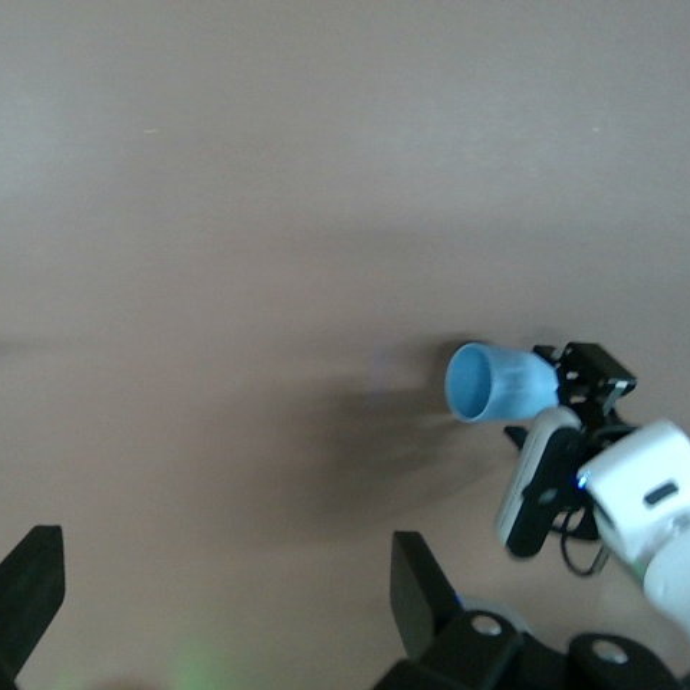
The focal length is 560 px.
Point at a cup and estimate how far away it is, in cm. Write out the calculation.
Position in the image: (499, 383)
Edge pixels: (501, 347), (501, 420)
Apparent span = 420 − 347 = 73 px
True span ≈ 7.1 cm
Distance = focal length × true span ÷ apparent span = 560 × 7.1 ÷ 73 = 54.5 cm
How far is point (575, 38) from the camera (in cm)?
52.2
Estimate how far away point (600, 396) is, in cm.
46.4
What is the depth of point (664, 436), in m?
0.386
